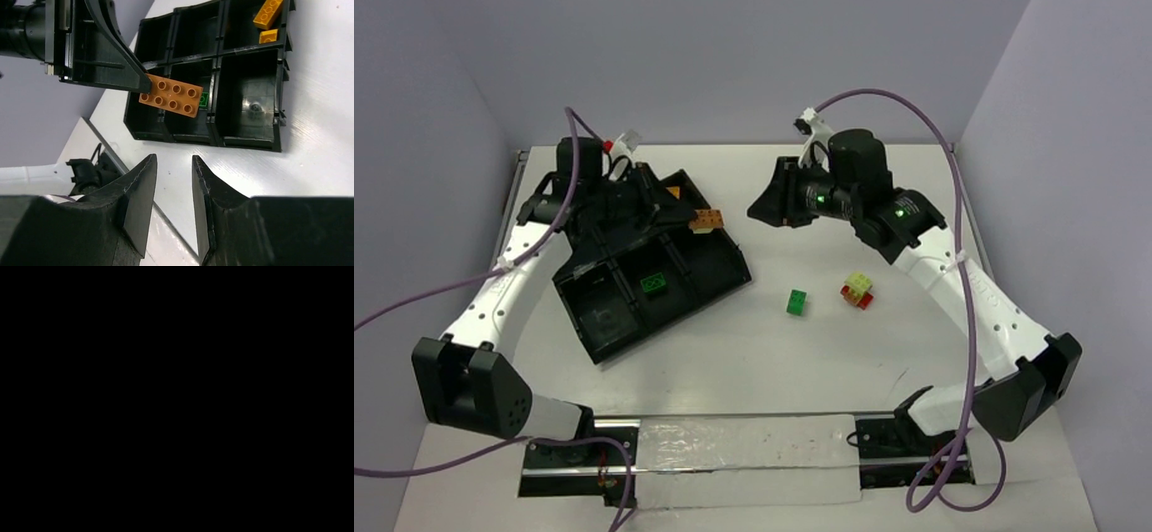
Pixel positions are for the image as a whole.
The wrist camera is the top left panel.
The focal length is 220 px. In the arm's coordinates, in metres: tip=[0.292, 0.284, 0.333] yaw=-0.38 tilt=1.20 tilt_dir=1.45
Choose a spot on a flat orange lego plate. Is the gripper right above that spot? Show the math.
Flat orange lego plate: pixel (172, 97)
Going straight down, the gripper lands at: (273, 177)
Gap right in the picture ≈ -0.036 m
Gap up in the picture ≈ 0.071 m
Picture right, in the arm's axes = (cos(yaw), sin(yaw)) = (cos(-0.38), sin(-0.38)) = (0.929, -0.371)
Picture up, in the arm's axes = (-sin(yaw), cos(yaw)) = (0.371, 0.929)
Move = gap right · picture right + gap up · picture up = -0.036 · (0.929, -0.371) + 0.071 · (0.371, 0.929) = (-0.007, 0.079) m
Goal = tip + move = (0.292, 0.284) + (-0.007, 0.079) = (0.285, 0.363) m
Distance to move = √((-0.007)² + 0.079²) = 0.079 m
Lined up (within 0.02 m)? 0.079 ≥ 0.02, so no
